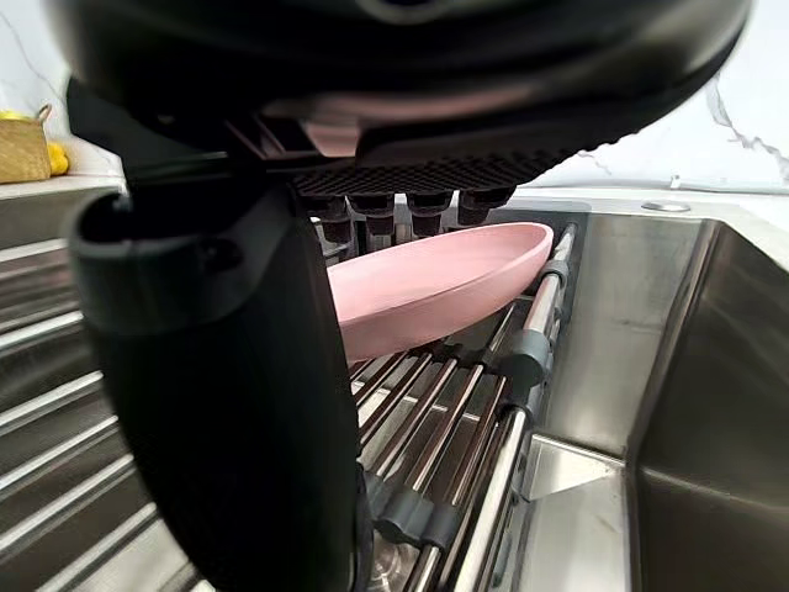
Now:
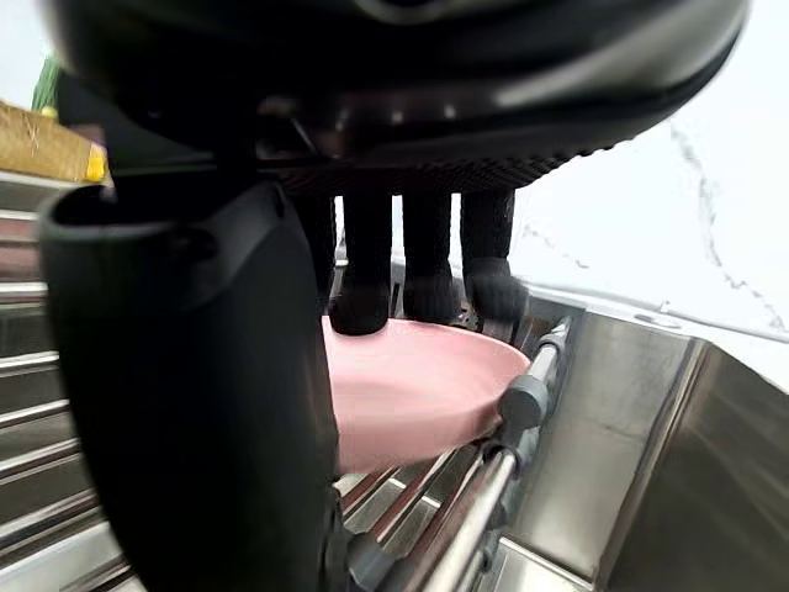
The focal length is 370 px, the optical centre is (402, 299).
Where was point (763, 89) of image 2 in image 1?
out of view
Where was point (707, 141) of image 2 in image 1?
out of view
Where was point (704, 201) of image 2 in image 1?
hidden
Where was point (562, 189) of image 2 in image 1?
hidden
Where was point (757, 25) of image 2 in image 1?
out of view
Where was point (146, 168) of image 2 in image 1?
on the gripper
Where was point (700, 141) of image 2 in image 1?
out of view
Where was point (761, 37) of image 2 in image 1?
out of view
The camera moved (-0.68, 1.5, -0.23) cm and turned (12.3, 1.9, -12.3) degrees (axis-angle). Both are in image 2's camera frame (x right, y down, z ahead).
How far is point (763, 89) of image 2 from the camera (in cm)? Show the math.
In image 1: out of view, so can't triangulate
Depth by eye ≈ 32.8 cm
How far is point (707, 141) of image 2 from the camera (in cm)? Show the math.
In image 1: out of view, so can't triangulate
Depth by eye ≈ 34.9 cm
